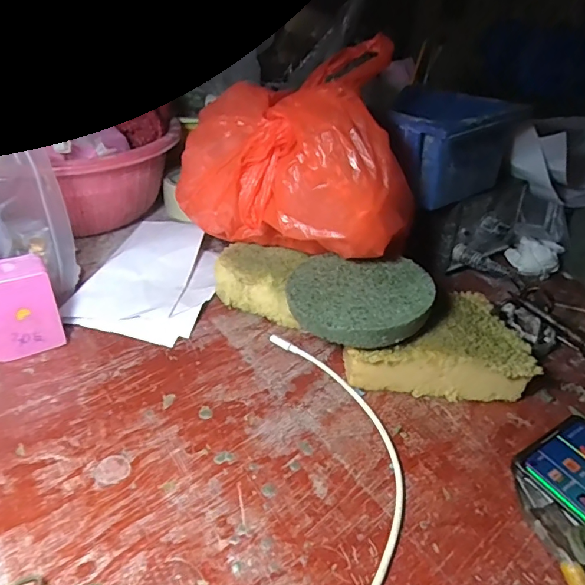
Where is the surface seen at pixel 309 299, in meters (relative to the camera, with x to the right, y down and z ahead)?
(0.013, 0.005, 0.340)

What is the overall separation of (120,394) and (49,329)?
0.079m

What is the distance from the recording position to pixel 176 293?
420mm

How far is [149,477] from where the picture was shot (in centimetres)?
27.8

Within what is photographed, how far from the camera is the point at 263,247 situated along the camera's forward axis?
431 mm

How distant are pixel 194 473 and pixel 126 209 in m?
0.314

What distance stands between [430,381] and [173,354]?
0.198m

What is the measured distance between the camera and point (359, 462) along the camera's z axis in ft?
0.975

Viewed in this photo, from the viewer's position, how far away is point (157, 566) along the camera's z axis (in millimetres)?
237

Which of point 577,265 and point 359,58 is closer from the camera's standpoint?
point 359,58

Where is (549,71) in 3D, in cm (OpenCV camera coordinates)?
(37.4, -32.1, 67.5)

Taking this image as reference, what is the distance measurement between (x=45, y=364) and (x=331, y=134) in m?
0.266

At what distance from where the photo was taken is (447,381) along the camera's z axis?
13.32 inches

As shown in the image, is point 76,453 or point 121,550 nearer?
point 121,550

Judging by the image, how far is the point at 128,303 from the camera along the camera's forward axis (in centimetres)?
40.6

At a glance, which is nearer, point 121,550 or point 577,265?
point 121,550

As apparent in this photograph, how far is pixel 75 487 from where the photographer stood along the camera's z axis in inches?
10.59

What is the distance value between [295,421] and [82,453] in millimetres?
137

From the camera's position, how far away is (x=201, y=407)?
32.4 centimetres

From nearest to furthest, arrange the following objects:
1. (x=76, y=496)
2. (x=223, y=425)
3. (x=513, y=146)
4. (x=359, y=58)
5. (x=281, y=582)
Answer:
(x=281, y=582) → (x=76, y=496) → (x=223, y=425) → (x=359, y=58) → (x=513, y=146)

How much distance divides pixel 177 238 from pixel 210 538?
29.3cm

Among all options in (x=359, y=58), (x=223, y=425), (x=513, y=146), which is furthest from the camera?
(x=513, y=146)

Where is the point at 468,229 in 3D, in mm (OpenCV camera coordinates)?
(179, -64, 472)
